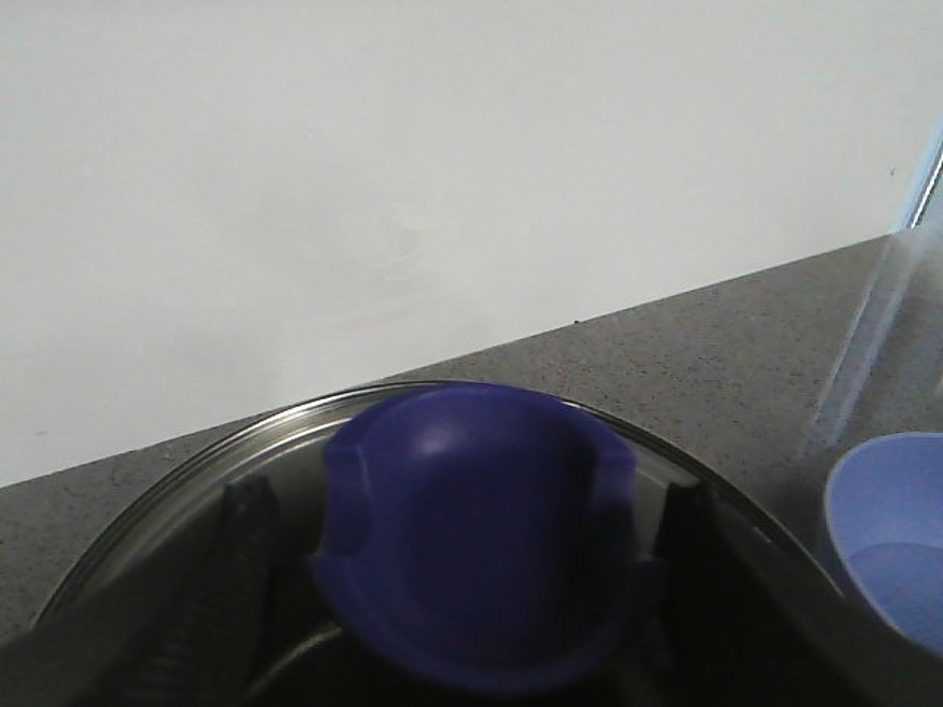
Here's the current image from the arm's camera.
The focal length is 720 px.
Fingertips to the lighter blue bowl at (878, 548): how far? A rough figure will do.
0.30 meters
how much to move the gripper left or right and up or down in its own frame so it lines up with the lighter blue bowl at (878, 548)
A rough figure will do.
right 0.19 meters, down 0.14 meters
